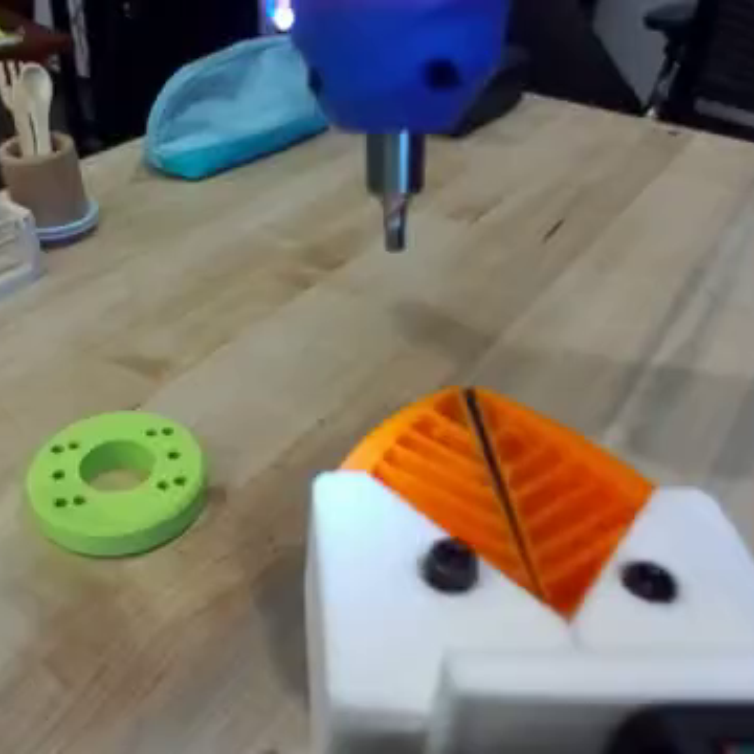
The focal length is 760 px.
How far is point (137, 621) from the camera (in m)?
0.335
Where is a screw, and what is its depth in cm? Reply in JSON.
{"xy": [447, 562], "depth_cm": 11.5}
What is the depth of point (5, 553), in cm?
36.2
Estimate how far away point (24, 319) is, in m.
0.523
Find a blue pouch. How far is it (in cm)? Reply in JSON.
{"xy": [233, 107], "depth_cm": 71.8}
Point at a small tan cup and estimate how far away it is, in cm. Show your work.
Pixel: (42, 179)
Endpoints: (7, 188), (81, 172)
Span in the image = sqrt((81 - 7)**2 + (188 - 172)**2) = 76 px
Physical span ~ 5.7 cm
Depth = focal length * physical span / span in the image = 760 * 5.7 / 76 = 57.0 cm
